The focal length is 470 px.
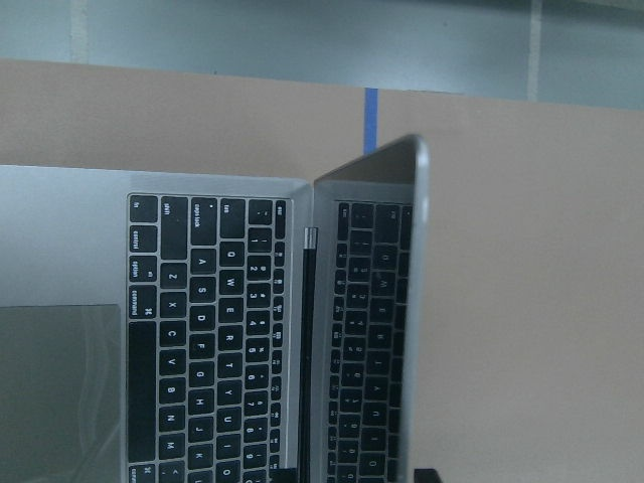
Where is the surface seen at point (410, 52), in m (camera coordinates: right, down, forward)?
(0.233, -0.505, 1.236)

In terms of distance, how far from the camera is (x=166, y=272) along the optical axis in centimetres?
30.8

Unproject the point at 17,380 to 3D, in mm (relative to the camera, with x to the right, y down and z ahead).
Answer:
(-191, 86, 291)

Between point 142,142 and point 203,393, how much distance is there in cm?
17.5

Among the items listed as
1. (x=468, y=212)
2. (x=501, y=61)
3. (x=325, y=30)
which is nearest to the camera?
(x=468, y=212)

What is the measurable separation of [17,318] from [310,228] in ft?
0.638

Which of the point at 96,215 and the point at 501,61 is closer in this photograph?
the point at 96,215

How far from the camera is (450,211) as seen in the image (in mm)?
373

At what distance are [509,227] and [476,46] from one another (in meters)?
1.075

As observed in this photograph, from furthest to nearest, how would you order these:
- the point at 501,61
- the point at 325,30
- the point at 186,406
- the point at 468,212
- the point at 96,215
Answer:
the point at 501,61 > the point at 325,30 > the point at 468,212 > the point at 186,406 > the point at 96,215

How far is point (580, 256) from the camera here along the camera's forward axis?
1.335 feet

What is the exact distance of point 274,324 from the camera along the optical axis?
0.329 m

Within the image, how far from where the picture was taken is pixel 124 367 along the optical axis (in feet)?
1.002

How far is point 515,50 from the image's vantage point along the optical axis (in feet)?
4.315

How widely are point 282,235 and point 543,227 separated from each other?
0.226 m

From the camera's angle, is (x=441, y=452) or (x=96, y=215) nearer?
(x=96, y=215)

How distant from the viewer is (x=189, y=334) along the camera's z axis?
0.314 m

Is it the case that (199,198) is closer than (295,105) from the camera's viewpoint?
Yes

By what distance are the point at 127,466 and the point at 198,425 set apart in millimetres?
52

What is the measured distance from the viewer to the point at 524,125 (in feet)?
1.257

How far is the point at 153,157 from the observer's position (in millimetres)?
313

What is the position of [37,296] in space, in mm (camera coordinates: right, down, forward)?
(-178, 33, 291)

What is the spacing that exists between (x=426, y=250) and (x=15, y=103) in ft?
0.976
